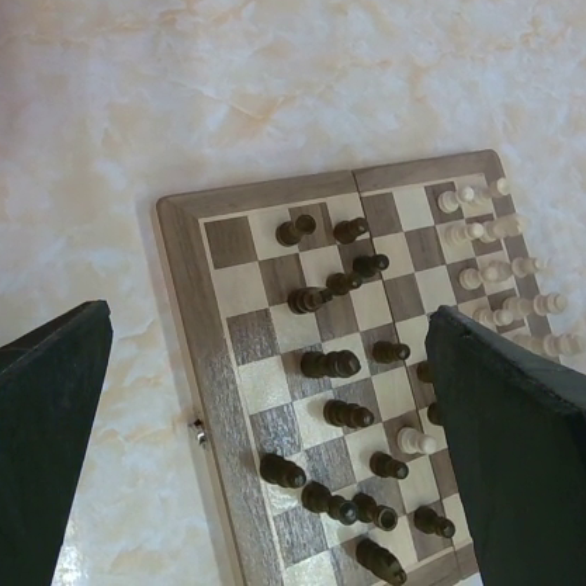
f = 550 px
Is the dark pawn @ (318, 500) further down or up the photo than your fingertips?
down
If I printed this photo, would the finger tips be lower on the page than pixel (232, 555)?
no
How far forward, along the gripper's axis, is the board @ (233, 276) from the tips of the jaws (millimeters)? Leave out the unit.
131
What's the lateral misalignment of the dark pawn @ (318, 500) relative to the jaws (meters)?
right: 0.03
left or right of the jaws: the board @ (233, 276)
left
